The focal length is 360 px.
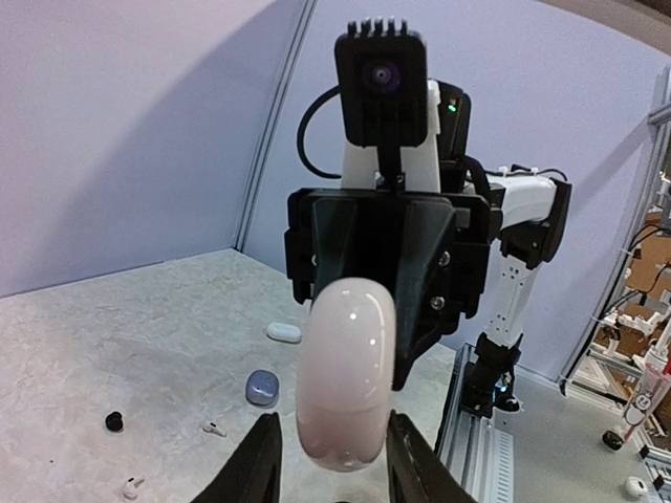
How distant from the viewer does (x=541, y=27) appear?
0.680 m

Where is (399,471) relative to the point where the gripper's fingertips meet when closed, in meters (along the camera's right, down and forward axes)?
(0.018, 0.008, -0.011)

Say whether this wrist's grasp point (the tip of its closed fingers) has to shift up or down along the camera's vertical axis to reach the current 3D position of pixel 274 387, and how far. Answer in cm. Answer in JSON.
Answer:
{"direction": "down", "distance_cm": 15.1}

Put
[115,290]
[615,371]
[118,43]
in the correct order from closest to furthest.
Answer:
[118,43]
[115,290]
[615,371]

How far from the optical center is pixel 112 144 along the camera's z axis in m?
0.583

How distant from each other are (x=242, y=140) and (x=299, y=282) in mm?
853

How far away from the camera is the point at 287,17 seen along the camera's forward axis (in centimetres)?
88.3

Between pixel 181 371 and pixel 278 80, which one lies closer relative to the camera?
pixel 181 371

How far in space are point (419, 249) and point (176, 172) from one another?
77.2 cm

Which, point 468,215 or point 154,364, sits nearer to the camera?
point 468,215

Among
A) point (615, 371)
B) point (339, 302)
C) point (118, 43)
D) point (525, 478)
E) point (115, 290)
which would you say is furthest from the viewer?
point (615, 371)

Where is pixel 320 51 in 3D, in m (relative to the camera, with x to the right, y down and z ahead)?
(-0.037, -0.568, 0.940)

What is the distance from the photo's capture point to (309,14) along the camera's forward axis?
928 millimetres

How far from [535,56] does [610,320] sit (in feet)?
3.257

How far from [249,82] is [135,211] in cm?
44.9

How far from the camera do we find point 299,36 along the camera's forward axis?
94.5 cm

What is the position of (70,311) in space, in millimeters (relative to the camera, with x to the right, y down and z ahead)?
(-449, 113, 492)

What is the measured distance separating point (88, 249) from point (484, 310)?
0.918 m

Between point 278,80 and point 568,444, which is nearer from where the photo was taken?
point 568,444

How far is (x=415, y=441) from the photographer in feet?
0.251

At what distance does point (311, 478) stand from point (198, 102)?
2.538 ft

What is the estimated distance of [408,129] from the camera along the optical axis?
0.140 m

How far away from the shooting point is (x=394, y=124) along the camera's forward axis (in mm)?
139

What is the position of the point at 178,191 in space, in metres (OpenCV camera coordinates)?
(-0.371, -0.132, 0.800)

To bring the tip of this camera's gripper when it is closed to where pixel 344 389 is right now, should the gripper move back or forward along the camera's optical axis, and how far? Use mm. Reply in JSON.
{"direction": "back", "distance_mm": 27}

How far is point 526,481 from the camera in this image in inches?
16.42

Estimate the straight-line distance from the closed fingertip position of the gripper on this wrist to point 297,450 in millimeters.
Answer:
380
